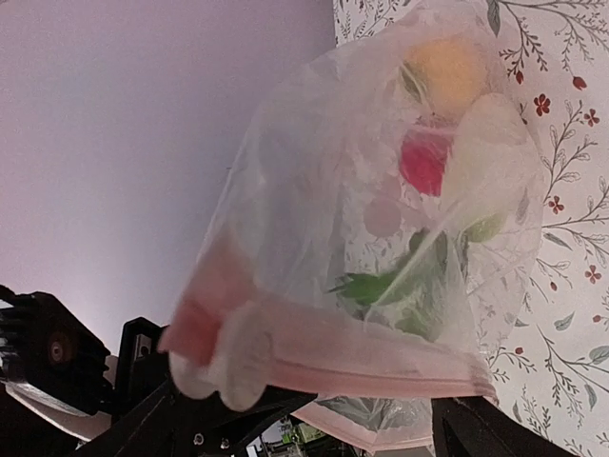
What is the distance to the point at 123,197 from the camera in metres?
0.535

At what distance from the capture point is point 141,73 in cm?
47.3

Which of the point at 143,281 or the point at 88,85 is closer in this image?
the point at 88,85

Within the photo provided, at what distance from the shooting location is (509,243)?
240mm

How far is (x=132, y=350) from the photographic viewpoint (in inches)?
6.06

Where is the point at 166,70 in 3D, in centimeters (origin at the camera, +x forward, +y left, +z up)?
(48.5, 24.4, 27.2)

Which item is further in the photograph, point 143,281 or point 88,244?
point 143,281

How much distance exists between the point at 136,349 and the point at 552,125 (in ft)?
1.053

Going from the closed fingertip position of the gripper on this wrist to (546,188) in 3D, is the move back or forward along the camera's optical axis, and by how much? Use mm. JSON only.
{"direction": "forward", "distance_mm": 116}

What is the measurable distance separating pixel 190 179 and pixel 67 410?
51.4 cm

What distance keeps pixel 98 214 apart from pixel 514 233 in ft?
2.095

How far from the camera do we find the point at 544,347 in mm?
227

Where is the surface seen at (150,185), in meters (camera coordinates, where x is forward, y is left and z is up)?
(0.546, 0.284, 0.076)

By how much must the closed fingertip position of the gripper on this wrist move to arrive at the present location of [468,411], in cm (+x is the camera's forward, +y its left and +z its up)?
(-2.6, -4.1, 0.5)

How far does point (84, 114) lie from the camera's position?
18.15 inches

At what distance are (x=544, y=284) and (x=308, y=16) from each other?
0.565 meters

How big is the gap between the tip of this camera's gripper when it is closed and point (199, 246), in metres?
0.562

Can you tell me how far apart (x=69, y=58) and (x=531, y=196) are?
69.2cm

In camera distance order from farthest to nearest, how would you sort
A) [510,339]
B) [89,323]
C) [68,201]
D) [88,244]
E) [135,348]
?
[89,323], [88,244], [68,201], [510,339], [135,348]

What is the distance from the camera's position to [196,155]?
55.5 cm

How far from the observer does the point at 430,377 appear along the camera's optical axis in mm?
79

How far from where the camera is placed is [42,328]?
0.268 ft

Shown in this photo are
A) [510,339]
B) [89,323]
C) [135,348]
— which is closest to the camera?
[135,348]

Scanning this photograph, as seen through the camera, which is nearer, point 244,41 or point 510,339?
point 510,339

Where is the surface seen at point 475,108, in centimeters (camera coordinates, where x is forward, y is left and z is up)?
(22.7, -13.8, 9.7)

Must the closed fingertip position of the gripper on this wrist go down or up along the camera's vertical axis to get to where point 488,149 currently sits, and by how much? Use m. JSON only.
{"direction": "up", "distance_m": 0.114}

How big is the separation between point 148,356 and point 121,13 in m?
0.575
